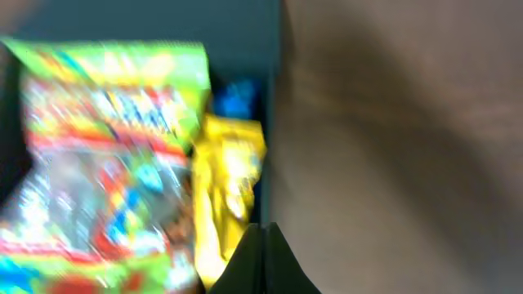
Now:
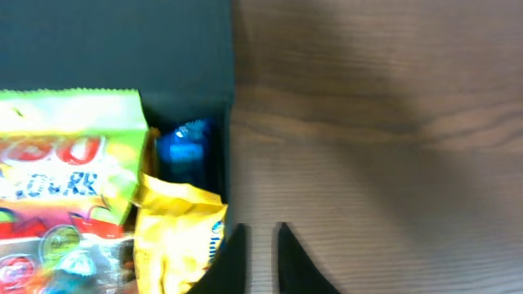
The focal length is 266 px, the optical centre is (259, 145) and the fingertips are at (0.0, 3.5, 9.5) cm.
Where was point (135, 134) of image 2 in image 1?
[199, 84]
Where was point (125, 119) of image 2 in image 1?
[193, 70]
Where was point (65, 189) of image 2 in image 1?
[148, 120]
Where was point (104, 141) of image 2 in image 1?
[176, 87]
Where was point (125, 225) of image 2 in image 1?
[187, 156]
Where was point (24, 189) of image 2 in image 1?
[122, 117]
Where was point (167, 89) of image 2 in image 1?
[226, 48]
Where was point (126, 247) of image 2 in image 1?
[186, 175]
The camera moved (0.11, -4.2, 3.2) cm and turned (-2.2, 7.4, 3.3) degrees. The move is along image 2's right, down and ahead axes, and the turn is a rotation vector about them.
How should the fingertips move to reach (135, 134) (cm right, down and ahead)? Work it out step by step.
Match in image 1: (199, 84)
Lens distortion: small
Without the rotation = (199, 84) rotated by (2.2, -7.4, -3.3) degrees = (157, 75)
Disparity in y = 75 - 134 = -59 px
Pixels from centre = 75 - 145 = -70 px
Depth = (focal length * move down - pixels from centre * move ahead) / disparity = (266 * (-4.2) - (-70) * 3.2) / (-59) = (-1117.2 - (-224)) / (-59) = -893.2 / (-59) = 15.1 cm
Right of the camera = (x - centre x) * depth / focal length = (135 - 259) * 15.1 / 266 = -7.0 cm
Down from the camera = (y - centre y) * depth / focal length = (134 - 145) * 15.1 / 266 = -0.6 cm
Offset = (right, down, depth) - fingertips = (-7.0, -0.6, 15.1) - (0.0, 3.5, 9.5) = (-7.0, -4.1, 5.6) cm
Between the fingers? no
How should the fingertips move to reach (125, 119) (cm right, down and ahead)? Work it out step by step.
Match in image 1: (193, 70)
Lens distortion: small
Without the rotation = (193, 70) rotated by (2.2, -7.4, -3.3) degrees = (149, 61)
Disparity in y = 61 - 119 = -58 px
Pixels from centre = 61 - 145 = -84 px
Depth = (focal length * move down - pixels from centre * move ahead) / disparity = (266 * (-4.2) - (-84) * 3.2) / (-58) = (-1117.2 - (-268.8)) / (-58) = -848.4 / (-58) = 14.6 cm
Right of the camera = (x - centre x) * depth / focal length = (125 - 259) * 14.6 / 266 = -7.4 cm
Down from the camera = (y - centre y) * depth / focal length = (119 - 145) * 14.6 / 266 = -1.4 cm
Offset = (right, down, depth) - fingertips = (-7.4, -1.4, 14.6) - (0.0, 3.5, 9.5) = (-7.4, -4.9, 5.1) cm
Between the fingers? no
